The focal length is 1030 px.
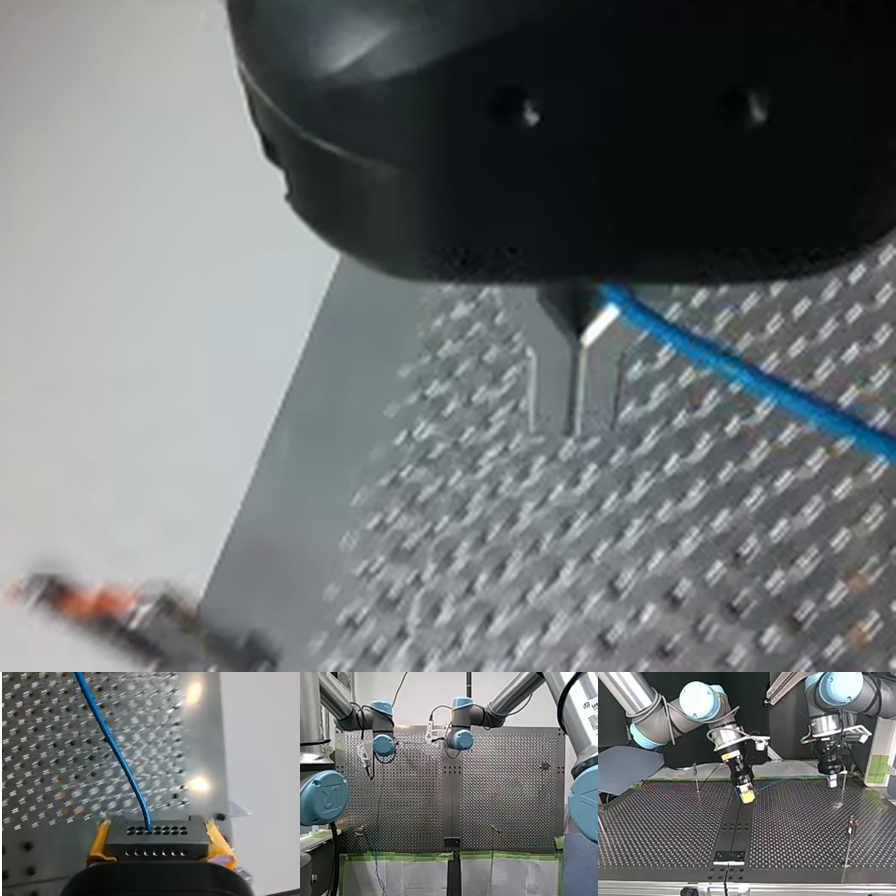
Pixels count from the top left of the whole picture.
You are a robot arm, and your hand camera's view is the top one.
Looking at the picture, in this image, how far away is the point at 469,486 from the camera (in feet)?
1.28

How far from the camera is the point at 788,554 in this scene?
0.35 meters

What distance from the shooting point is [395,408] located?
42.0 centimetres

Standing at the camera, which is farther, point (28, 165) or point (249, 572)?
point (28, 165)

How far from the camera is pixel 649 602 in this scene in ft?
1.15

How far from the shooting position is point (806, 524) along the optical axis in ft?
1.16

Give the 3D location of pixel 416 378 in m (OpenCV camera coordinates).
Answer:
(-0.013, 0.018, 0.426)

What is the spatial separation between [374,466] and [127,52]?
37.5 centimetres

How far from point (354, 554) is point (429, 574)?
31 mm

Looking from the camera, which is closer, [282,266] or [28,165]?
[282,266]

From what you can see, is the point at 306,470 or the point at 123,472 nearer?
the point at 306,470

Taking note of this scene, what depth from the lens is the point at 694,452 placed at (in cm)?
38.0

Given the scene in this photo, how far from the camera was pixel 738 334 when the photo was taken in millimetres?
406

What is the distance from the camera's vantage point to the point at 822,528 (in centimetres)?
35.3

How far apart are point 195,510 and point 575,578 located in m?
0.17

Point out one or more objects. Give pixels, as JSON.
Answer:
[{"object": "blue cable", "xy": [856, 432]}]

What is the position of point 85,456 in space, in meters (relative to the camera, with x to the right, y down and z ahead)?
(-0.160, 0.054, 0.465)

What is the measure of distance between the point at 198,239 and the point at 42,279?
83 mm
